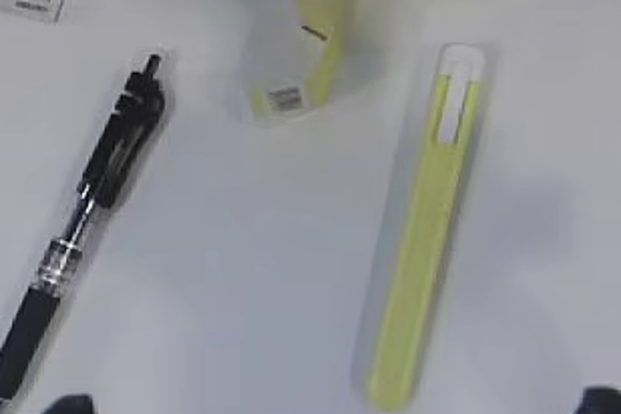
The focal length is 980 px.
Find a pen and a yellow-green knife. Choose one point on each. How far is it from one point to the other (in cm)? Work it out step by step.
Pen: pixel (139, 109), depth ≈ 35.2 cm
Yellow-green knife: pixel (457, 89), depth ≈ 33.7 cm
Gap across the image ≈ 11.2 cm
Depth gap = 35.2 − 33.7 = 1.5 cm
Total distance = √(gap across the image² + depth gap²) = √(11.2² + 1.5²) = 11.3 cm
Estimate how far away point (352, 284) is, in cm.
34.2
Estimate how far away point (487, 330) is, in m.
0.334
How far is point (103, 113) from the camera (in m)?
0.363
